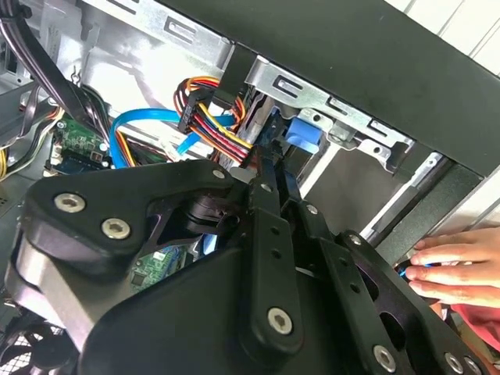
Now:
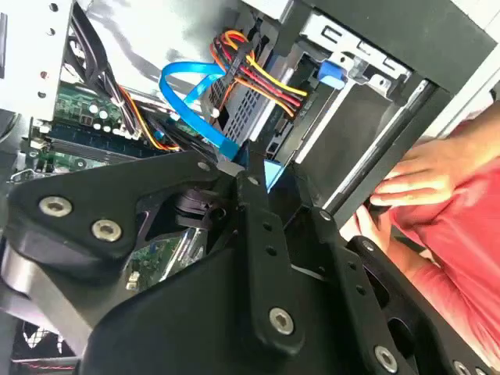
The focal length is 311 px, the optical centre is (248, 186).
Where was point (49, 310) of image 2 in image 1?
on the gripper
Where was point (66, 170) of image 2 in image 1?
hidden
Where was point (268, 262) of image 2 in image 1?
on the gripper
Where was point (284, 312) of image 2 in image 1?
on the gripper
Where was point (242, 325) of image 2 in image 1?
on the gripper
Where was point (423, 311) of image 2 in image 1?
on the gripper
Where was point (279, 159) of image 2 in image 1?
hidden
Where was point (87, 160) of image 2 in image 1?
hidden
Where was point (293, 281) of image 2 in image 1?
on the gripper
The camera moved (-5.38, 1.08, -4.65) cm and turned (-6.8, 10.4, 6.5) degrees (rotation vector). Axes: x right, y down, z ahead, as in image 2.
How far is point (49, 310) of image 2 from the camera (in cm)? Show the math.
In image 1: it moves with the camera, so can't triangulate
Depth by eye ≈ 6.5 cm
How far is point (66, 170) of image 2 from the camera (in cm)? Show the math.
In image 1: hidden, so can't triangulate
Depth by eye ≈ 33.4 cm
